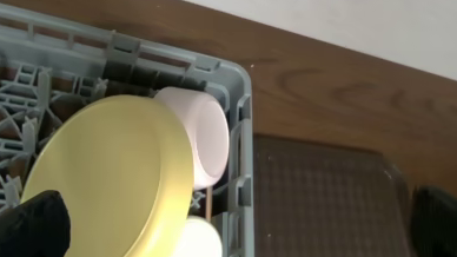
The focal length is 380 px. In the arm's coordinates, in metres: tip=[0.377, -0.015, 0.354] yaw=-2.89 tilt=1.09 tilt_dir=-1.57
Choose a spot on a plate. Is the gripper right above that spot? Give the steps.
Plate: at (108, 184)
Spot straight below the gripper: below the image
Error right in the image ~ 0.001 m
Error up in the image ~ 0.068 m
Image right, in the arm's axes = (cos(yaw), sin(yaw)) = (cos(-2.89), sin(-2.89)) = (-0.969, -0.249)
Image up, in the arm's axes = (-sin(yaw), cos(yaw)) = (0.249, -0.969)
Move = error right * image right + error up * image up = 0.001 * (-0.969, -0.249) + 0.068 * (0.249, -0.969) = (0.016, -0.066) m
Target = tip + move = (0.377, -0.015) + (0.016, -0.066) = (0.393, -0.081) m
Distance to move = sqrt(0.016**2 + (-0.066)**2) = 0.068 m
Lined up (within 0.02 m)? 0.068 >= 0.02, so no
